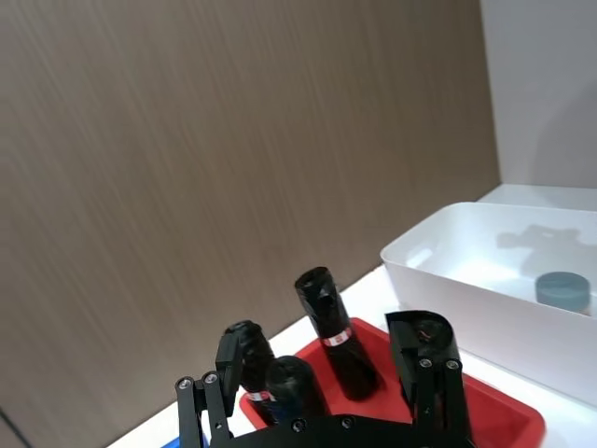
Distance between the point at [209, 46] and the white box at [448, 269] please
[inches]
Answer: They're about 19.2in apart.
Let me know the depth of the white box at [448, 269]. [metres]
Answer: It's 0.592m away.
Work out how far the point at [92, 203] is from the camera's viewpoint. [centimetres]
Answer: 44.7cm or so.
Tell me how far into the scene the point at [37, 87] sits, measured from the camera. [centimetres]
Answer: Roughly 40.4cm from the viewpoint.
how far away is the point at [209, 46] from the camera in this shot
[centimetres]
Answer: It's roughly 49.3cm from the lens.
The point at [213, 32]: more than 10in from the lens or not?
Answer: Yes.
